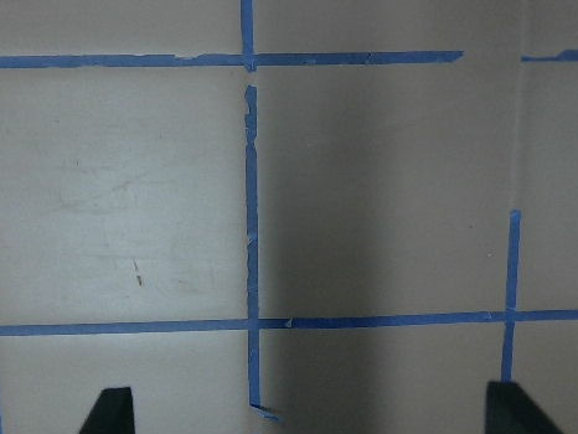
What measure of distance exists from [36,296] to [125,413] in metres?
0.423

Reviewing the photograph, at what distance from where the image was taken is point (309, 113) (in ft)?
1.647

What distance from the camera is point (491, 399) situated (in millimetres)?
146

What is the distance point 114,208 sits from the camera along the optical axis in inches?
19.89

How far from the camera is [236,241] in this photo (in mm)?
521

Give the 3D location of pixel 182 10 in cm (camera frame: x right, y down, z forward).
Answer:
(-8.9, -17.4, 47.5)

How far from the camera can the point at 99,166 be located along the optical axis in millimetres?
496

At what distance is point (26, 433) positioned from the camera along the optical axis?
54.3 cm

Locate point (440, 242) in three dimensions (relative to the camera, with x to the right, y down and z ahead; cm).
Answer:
(13.9, 2.3, 53.8)

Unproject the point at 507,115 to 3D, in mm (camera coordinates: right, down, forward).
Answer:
(194, -90, 518)

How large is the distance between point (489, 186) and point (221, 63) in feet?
0.868

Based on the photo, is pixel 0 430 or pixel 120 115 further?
pixel 0 430

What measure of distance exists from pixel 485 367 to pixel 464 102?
254mm

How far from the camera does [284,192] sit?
0.515 metres

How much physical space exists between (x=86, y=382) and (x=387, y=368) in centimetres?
28.4

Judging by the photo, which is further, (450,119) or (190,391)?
(190,391)

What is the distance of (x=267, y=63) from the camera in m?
0.490

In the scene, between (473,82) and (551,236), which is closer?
(473,82)

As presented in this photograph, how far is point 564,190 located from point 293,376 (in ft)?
0.998

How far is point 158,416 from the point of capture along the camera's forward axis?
0.550 metres

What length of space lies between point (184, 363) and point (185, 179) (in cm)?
17.5
